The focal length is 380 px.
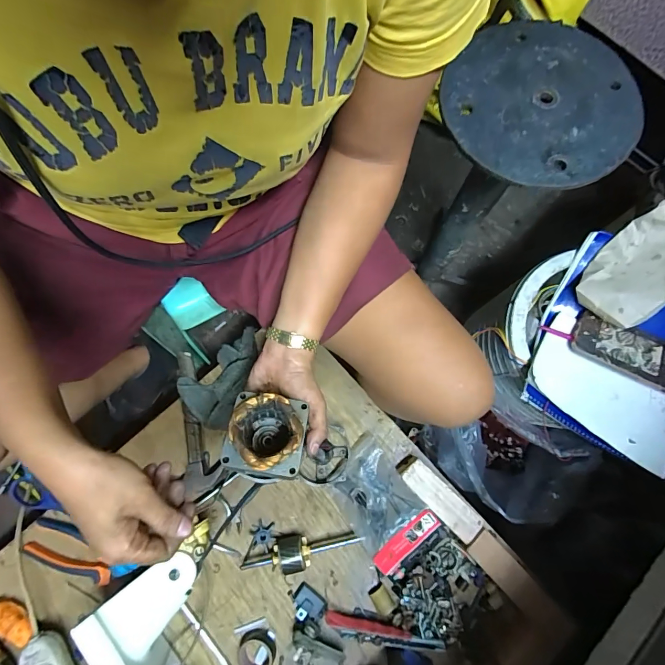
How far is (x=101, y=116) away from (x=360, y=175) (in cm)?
22.0

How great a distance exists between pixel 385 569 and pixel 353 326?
329 mm

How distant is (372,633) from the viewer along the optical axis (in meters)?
0.49

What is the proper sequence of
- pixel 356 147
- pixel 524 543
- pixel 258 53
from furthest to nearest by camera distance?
1. pixel 524 543
2. pixel 356 147
3. pixel 258 53

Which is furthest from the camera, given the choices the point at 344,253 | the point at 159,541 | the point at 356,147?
the point at 344,253

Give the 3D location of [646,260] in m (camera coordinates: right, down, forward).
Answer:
(0.444, -0.101, 0.536)

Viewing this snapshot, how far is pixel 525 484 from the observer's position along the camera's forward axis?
0.68 meters

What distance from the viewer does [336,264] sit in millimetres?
391

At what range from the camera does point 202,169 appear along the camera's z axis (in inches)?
10.10

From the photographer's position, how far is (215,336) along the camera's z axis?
0.95 meters

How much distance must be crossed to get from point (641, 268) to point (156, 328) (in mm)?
739

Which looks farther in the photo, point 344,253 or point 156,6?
point 344,253

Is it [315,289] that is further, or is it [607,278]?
[607,278]

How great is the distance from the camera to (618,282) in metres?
0.55

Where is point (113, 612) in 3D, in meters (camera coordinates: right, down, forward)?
(-0.258, 0.328, 0.445)

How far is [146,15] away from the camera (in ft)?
0.57

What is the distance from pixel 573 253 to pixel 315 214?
1.455 feet

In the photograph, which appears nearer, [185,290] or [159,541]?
[159,541]

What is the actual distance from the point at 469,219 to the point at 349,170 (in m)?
0.33

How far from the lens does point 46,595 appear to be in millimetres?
512

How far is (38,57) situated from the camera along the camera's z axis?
0.17 meters

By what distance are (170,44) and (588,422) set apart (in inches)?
24.60

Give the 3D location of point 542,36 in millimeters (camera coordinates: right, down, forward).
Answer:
(238, -337, 431)
